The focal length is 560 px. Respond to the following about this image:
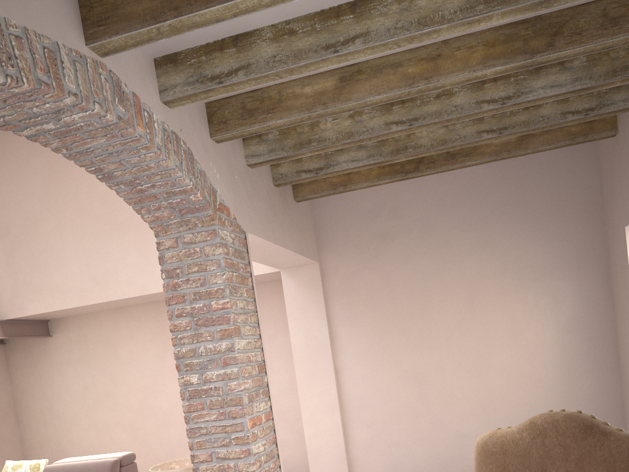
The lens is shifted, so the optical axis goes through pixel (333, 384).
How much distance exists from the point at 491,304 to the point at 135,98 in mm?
3528

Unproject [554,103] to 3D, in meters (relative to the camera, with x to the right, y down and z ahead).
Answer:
(1.47, -1.86, 3.69)

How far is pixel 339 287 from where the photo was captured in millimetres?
5337

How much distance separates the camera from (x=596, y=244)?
15.7ft

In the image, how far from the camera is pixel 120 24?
6.75ft

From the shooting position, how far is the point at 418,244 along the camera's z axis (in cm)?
513

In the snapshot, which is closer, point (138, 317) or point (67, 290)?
point (67, 290)

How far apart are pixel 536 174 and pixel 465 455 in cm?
258

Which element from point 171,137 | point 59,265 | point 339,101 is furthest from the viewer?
point 59,265

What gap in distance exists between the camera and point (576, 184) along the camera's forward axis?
15.7ft

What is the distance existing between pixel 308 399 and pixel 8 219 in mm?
3882

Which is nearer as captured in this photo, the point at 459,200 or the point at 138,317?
the point at 459,200

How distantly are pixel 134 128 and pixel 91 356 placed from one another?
4968mm

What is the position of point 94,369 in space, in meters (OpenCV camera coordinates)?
(-2.92, -0.19, 6.81)

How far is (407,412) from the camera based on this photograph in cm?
532

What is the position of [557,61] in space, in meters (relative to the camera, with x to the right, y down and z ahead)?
(1.12, -1.62, 2.79)

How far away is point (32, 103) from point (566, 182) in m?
4.24

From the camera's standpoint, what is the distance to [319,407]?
5.43 m

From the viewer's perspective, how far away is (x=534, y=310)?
16.3 feet

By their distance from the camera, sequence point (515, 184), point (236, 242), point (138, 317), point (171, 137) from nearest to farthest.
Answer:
point (171, 137) < point (236, 242) < point (515, 184) < point (138, 317)

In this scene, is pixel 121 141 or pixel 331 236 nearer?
pixel 121 141

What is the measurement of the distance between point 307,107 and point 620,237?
9.09ft

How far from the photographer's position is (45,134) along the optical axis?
2294 mm
